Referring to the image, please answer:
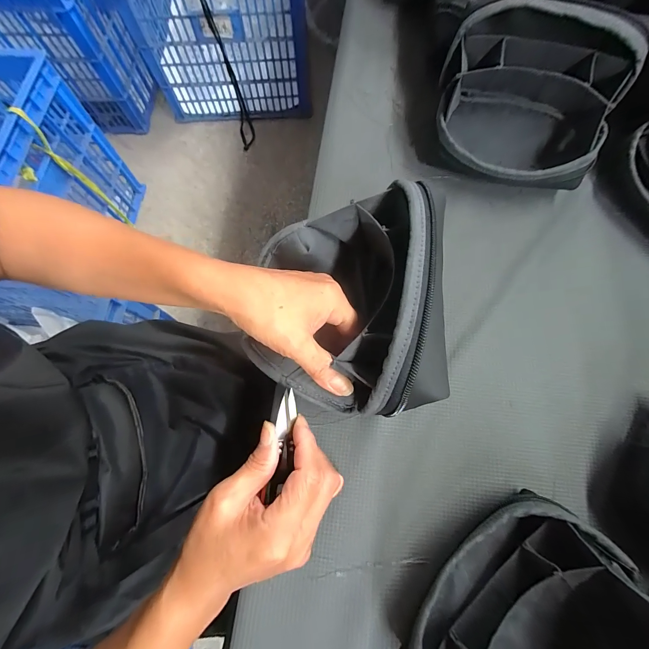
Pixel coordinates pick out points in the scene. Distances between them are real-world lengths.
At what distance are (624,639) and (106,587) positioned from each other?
402 mm

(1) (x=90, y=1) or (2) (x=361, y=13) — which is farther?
(1) (x=90, y=1)

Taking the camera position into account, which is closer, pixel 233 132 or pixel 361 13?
pixel 361 13

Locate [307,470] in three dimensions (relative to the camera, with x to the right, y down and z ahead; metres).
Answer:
(-0.010, 0.086, 0.180)

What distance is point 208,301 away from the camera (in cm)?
19.5

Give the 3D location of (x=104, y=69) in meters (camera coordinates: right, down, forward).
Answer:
(-0.909, -1.052, 1.260)

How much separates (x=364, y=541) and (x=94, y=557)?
0.250m

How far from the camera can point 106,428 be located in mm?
311

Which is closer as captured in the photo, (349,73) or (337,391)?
(337,391)

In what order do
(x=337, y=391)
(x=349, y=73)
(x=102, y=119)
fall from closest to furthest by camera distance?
(x=337, y=391)
(x=349, y=73)
(x=102, y=119)

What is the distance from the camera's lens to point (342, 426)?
0.907 ft

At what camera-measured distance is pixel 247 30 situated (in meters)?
1.190

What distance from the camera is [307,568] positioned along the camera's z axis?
9.75 inches

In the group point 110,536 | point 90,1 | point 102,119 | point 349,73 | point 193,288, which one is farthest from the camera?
point 102,119

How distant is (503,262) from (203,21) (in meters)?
1.524

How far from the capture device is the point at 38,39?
117.6 centimetres

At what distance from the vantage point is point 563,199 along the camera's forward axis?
0.346 metres

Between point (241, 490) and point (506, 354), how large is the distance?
264mm

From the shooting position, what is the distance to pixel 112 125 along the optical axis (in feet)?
4.889

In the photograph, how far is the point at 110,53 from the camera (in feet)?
4.311

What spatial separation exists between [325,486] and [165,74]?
1.799m

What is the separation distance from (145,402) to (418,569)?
1.102 ft

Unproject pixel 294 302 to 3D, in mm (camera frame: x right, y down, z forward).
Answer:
(-19, -14, 193)
